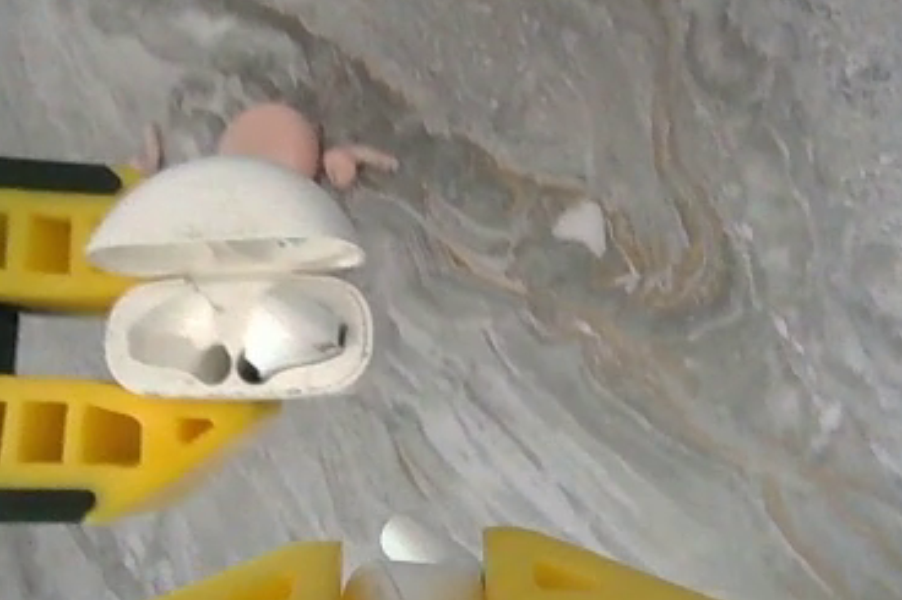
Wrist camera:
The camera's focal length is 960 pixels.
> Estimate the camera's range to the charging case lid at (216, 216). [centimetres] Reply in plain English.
The charging case lid at (216, 216) lies at roughly 15.4 cm from the camera.
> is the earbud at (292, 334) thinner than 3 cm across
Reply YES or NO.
YES.
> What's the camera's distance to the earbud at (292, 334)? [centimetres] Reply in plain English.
The camera sees the earbud at (292, 334) at a depth of 15.8 cm.
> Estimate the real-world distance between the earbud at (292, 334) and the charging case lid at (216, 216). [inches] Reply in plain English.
Measured in 3D, the distance from the earbud at (292, 334) to the charging case lid at (216, 216) is 0.9 in.
